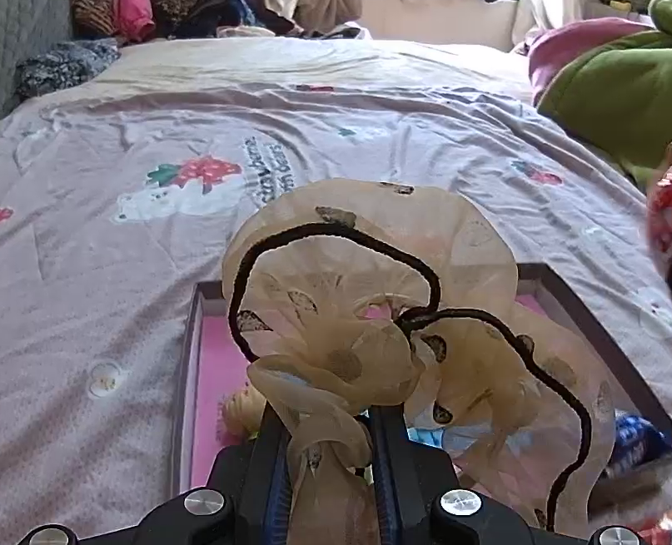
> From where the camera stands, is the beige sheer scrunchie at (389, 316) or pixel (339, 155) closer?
the beige sheer scrunchie at (389, 316)
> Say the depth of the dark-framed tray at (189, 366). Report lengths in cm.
about 33.1 cm
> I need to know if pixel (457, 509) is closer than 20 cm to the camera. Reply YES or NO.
YES
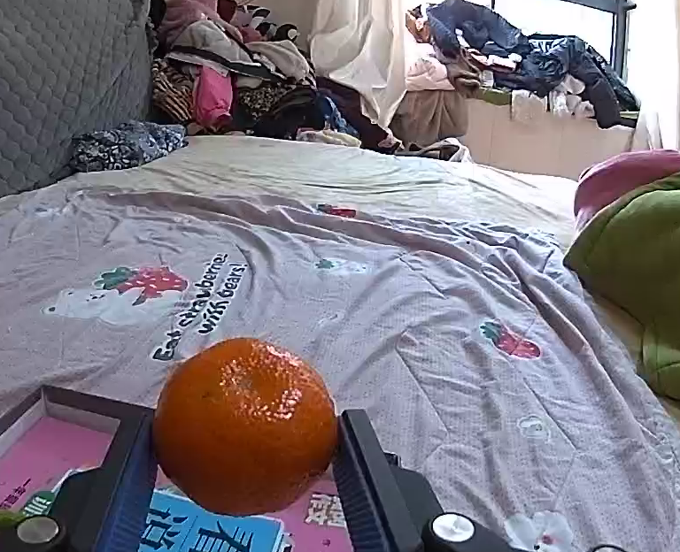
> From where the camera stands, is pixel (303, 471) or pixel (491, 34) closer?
pixel (303, 471)
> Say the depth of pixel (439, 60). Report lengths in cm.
about 264.7 cm
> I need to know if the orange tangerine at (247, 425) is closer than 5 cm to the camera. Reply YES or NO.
NO
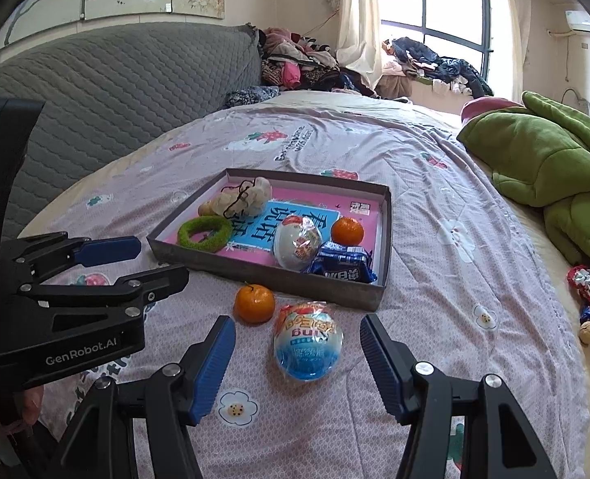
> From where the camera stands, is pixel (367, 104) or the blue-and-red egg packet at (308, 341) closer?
the blue-and-red egg packet at (308, 341)
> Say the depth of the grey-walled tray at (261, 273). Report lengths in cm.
about 25.7 cm
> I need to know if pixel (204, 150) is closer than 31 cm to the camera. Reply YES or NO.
NO
